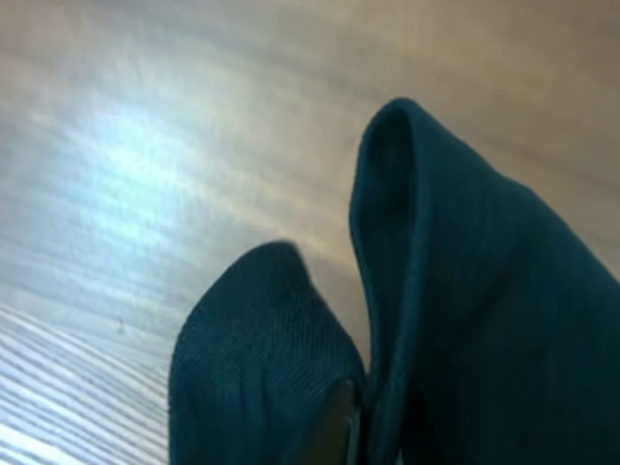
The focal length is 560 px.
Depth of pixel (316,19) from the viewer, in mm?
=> About 455 millimeters.
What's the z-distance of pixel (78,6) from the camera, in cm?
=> About 45.4 centimeters.
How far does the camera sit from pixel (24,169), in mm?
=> About 437 millimeters.
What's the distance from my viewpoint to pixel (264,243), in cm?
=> About 43.2 centimeters.
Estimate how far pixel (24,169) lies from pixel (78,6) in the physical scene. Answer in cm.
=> About 13.5 centimeters.
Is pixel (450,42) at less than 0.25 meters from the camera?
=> No.
